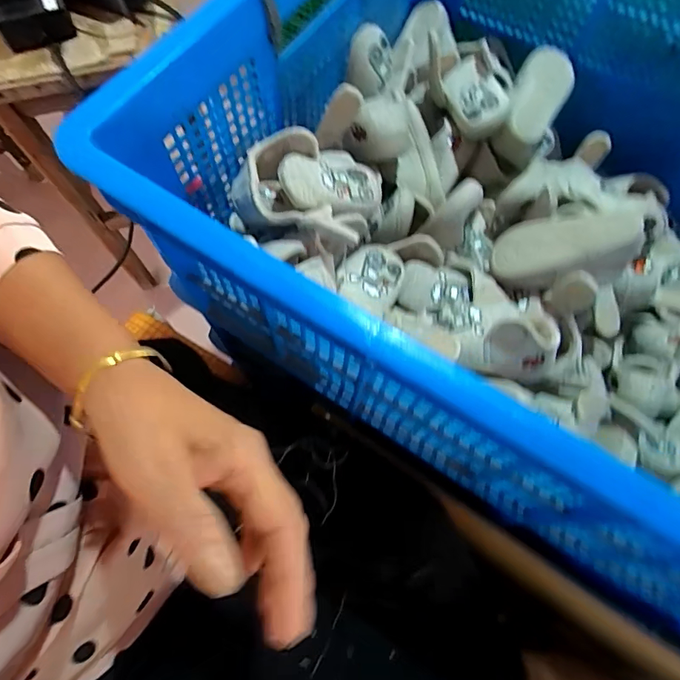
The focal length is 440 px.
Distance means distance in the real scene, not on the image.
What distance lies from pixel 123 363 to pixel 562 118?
79.5 cm

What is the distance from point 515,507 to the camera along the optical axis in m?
0.427

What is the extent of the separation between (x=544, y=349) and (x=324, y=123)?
13.70 inches

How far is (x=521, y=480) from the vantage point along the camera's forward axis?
1.195ft

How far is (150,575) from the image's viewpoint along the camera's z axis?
370mm

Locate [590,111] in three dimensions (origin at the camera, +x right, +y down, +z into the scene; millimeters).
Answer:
(401, -365, 709)

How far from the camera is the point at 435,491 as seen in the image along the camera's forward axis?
0.476 metres

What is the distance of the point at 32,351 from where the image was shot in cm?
24.9

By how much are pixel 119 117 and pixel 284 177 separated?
150mm

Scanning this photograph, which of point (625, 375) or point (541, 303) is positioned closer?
point (541, 303)

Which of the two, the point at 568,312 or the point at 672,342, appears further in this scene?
the point at 672,342

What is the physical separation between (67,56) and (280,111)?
230 mm

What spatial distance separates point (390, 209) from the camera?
1.736 feet

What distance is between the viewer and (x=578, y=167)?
0.585m

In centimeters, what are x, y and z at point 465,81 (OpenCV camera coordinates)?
(17.0, -34.9, 60.0)

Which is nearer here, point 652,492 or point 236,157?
point 652,492

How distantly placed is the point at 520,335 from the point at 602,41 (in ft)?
1.615

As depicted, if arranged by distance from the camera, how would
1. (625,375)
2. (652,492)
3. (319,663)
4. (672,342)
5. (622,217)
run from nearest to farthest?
(652,492), (319,663), (622,217), (625,375), (672,342)

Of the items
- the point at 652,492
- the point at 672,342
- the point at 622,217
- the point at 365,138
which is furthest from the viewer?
the point at 672,342

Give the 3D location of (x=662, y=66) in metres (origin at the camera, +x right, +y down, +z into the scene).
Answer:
(0.439, -0.372, 0.603)

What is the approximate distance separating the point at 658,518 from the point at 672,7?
2.189 ft

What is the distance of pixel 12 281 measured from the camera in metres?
0.248

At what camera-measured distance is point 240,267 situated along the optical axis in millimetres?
278
